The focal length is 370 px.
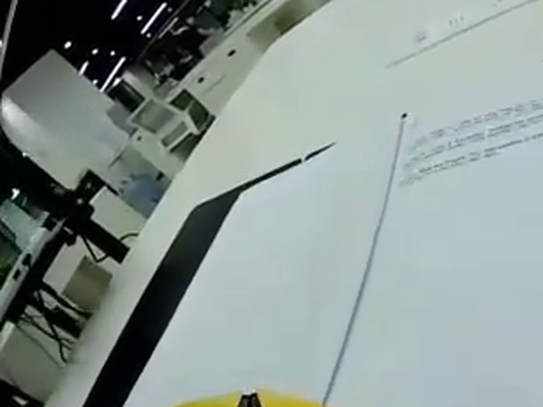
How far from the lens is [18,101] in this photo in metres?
3.623

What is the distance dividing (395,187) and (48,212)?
1.798 feet

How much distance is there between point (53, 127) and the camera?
3.752 meters

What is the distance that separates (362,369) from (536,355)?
0.216ft

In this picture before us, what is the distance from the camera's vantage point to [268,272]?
0.226 meters

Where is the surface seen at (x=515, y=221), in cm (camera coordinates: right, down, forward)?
(9.2, 0.5, 11.9)

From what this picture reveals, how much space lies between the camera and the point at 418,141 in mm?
198

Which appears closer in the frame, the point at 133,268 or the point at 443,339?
the point at 443,339

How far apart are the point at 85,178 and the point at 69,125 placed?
0.672 metres

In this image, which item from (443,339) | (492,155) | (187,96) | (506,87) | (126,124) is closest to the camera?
(443,339)

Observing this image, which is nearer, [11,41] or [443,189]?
[443,189]

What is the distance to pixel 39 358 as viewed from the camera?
1.274 meters

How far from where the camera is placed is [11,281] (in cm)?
37.1

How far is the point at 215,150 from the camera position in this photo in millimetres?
566

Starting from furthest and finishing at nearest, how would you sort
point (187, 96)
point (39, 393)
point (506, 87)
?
point (187, 96)
point (39, 393)
point (506, 87)

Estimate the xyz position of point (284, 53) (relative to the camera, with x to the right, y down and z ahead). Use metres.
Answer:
(0.031, -0.314, 0.736)

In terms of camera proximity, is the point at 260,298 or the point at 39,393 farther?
the point at 39,393

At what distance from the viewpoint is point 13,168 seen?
494 millimetres

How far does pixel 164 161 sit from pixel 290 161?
3280 millimetres

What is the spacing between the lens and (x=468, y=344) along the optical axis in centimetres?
10.2

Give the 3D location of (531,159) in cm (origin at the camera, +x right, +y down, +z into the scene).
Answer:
(11.0, -2.1, 12.9)

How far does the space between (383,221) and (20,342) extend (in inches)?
64.36

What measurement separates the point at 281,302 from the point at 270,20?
2.799 meters
